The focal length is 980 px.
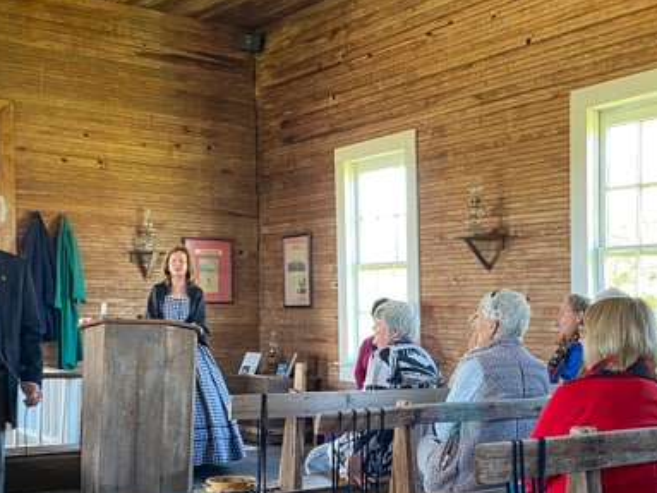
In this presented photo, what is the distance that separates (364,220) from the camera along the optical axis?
801 cm

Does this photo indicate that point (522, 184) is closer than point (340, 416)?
No

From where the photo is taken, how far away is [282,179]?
8.86m

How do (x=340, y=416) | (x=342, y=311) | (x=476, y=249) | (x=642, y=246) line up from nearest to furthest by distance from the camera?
(x=340, y=416), (x=642, y=246), (x=476, y=249), (x=342, y=311)

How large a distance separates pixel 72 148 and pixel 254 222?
1763 millimetres

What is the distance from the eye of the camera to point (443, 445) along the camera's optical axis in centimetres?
356

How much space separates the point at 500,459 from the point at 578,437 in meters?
0.25

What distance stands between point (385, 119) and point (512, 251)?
68.5 inches

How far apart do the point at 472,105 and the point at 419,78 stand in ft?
2.16

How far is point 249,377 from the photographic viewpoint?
857cm

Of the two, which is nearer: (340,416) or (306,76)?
(340,416)

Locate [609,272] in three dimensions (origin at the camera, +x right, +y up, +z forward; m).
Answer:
(1.69, -0.15, 5.81)

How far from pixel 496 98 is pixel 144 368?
2.87 meters

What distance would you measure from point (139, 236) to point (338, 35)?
2359 millimetres

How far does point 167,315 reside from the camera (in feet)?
22.8

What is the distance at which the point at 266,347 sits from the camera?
29.5 feet

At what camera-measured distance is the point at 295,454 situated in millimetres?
3957

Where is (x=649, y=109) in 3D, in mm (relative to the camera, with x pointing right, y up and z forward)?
(1859, 798, 5618)

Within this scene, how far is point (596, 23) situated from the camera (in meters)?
5.86

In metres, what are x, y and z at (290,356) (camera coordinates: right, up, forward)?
(-0.33, -0.97, 8.67)

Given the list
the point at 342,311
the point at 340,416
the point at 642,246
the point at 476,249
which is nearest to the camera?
the point at 340,416

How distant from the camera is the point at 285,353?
8748 millimetres

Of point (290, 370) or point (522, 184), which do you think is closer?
point (522, 184)
